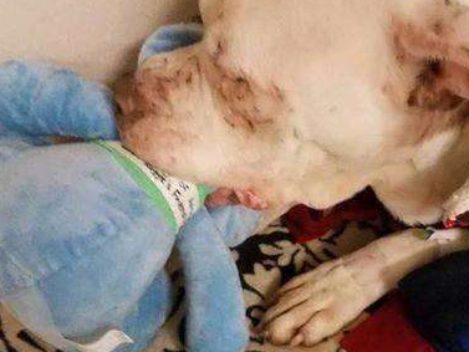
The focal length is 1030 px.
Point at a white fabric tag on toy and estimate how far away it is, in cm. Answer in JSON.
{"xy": [161, 187], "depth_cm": 81.5}
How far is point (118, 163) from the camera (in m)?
0.797
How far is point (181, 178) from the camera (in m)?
0.823
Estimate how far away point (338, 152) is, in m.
0.811
